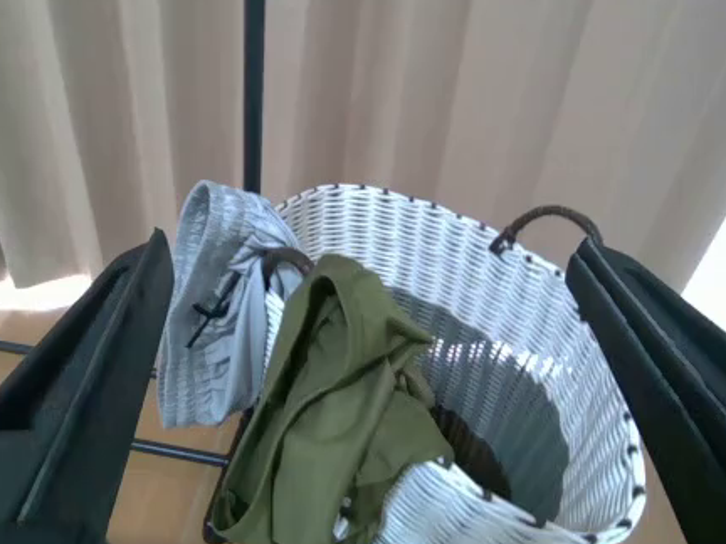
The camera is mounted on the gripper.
(1) Compare the depth of the surface at (x=646, y=5) and the surface at (x=326, y=524); which is closer to the camera? Format: JSON
Solution: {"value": "surface at (x=326, y=524)"}
(2) How far apart are the surface at (x=599, y=52) and the surface at (x=52, y=229) in real space, point to point? In cm, please. Format: JSON
Solution: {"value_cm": 97.1}
(3) Is the surface at (x=84, y=249) less than 80 cm out from the lens? Format: JSON
Solution: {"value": false}
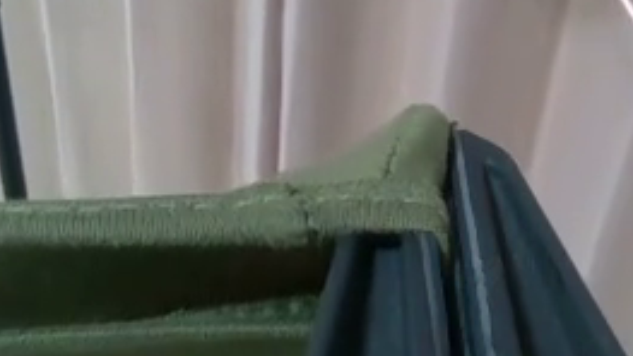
(4) Compare the depth of the surface at (x=299, y=78) and the surface at (x=92, y=126); which is closer to the camera? Format: JSON
Solution: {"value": "surface at (x=299, y=78)"}
(5) How far apart are the surface at (x=92, y=126) and the surface at (x=335, y=32) in real space, point to point? In cm, please. Format: JSON
Solution: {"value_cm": 38.1}
(6) Is the surface at (x=434, y=44) less than 30 cm out from the lens? Format: JSON
Solution: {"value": false}
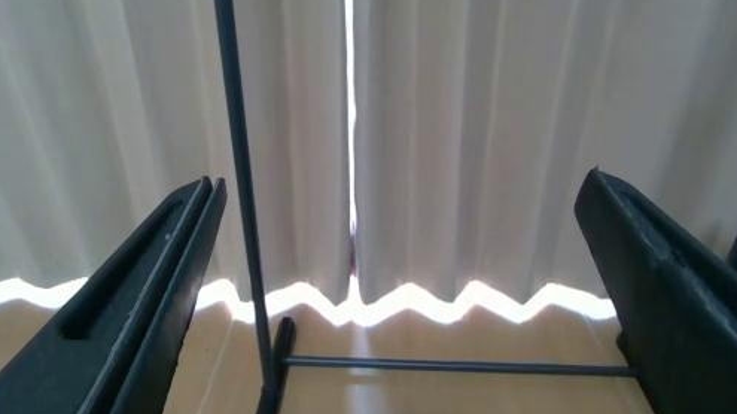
(7) How far apart are the surface at (x=536, y=49) and the surface at (x=319, y=176) in real space, point to point? In cm, please. Format: JSON
Solution: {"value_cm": 46.2}
(8) Is the surface at (x=78, y=81) less than 55 cm out from the lens? Format: JSON
Solution: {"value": false}
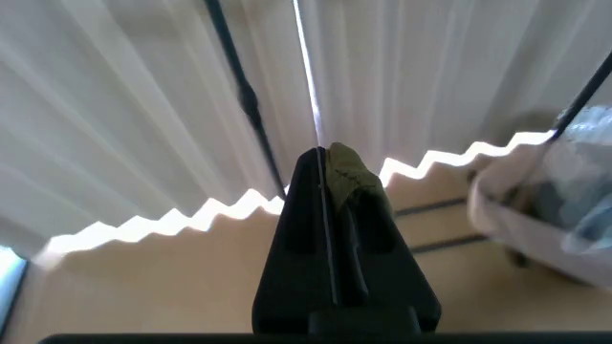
(9) How far apart are the surface at (x=51, y=90) and the surface at (x=99, y=86) in real space, point to point? In cm, please. Format: JSON
Solution: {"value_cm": 11.6}
(10) Is the surface at (x=99, y=86) less than 200 cm out from the lens? Format: JSON
Solution: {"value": true}
